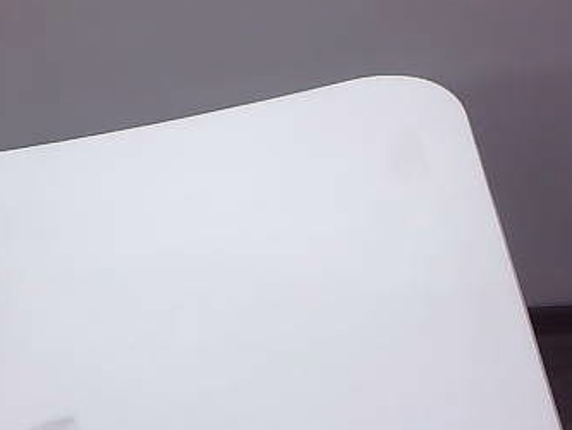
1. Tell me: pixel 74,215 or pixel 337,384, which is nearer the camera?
pixel 337,384
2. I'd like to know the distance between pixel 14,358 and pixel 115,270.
6.5 cm
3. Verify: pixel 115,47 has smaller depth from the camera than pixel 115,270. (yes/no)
no
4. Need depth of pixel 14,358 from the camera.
36.6 cm
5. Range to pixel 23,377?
35.7 cm
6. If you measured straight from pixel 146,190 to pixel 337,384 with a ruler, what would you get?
16.8 cm
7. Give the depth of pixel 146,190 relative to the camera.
43.9 cm
